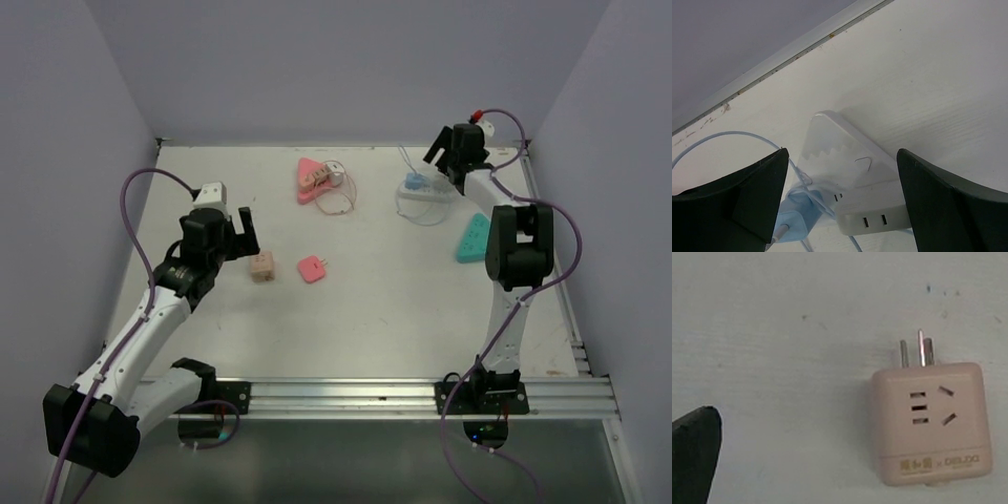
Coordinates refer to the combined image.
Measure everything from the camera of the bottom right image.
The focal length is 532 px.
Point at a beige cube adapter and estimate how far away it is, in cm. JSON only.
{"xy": [929, 423], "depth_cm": 25.9}
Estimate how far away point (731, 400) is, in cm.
30.2
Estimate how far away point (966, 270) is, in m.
0.335
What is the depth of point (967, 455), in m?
0.259
